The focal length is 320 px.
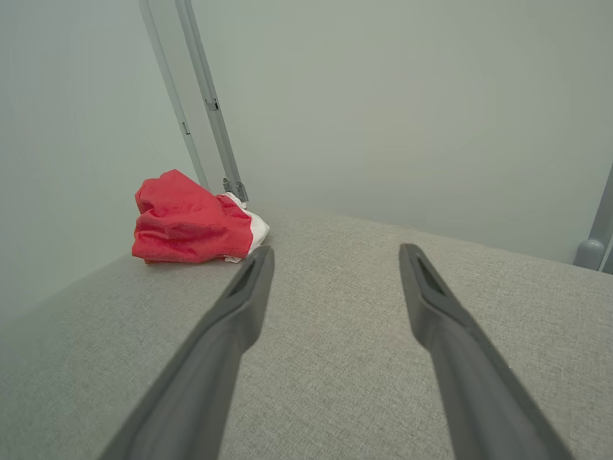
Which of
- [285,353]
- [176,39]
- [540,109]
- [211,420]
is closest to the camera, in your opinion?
[211,420]

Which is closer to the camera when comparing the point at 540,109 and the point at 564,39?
the point at 564,39

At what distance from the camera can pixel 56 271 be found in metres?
0.728

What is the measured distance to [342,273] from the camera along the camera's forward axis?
35.0 cm

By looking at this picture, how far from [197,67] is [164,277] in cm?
73.3

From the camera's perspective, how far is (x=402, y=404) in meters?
0.213

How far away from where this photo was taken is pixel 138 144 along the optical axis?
82.6cm

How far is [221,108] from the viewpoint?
96.8 cm

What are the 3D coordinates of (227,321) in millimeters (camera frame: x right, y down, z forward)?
(-19, 23, 78)

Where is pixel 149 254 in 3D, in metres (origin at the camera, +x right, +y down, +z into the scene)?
(-0.197, 0.031, 0.407)

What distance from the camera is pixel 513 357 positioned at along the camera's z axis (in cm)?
22.6

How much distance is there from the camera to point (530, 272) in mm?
318

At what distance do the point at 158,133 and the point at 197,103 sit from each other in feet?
0.528

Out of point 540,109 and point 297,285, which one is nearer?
point 297,285

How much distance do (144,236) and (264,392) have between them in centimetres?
27.2

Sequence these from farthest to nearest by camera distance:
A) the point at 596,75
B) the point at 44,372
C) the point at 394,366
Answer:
the point at 596,75 > the point at 44,372 > the point at 394,366

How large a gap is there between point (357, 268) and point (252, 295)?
279mm

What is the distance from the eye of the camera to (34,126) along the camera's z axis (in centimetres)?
64.7

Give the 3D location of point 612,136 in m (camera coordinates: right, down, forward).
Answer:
(0.479, -0.147, 0.450)

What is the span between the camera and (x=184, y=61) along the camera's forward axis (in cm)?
88.1

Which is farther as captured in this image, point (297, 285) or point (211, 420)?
point (297, 285)

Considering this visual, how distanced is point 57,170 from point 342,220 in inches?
25.29

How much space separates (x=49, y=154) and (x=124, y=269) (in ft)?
1.387
